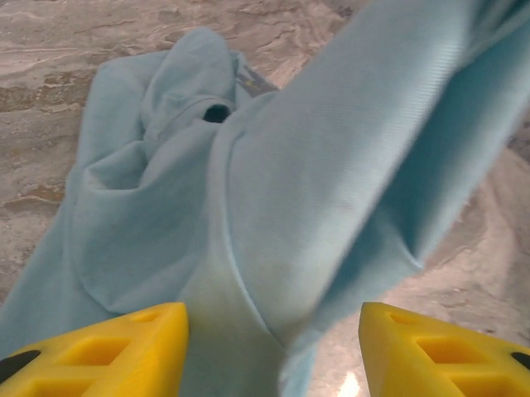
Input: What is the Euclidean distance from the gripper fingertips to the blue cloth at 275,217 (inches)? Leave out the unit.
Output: 1.3
